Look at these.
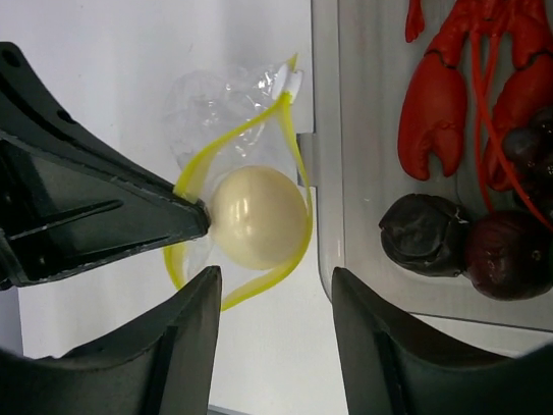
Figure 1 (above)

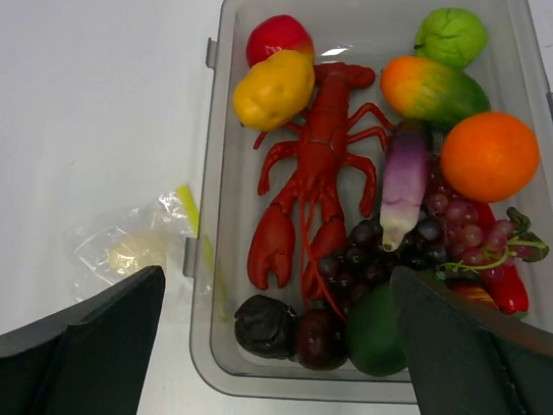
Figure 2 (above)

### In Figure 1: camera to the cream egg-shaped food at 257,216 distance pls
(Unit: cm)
~17.1 cm

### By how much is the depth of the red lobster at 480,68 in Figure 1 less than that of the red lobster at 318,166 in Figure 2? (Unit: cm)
16.3 cm

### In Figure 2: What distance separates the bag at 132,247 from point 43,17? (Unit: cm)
~40.6 cm

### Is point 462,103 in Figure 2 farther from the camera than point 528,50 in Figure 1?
Yep

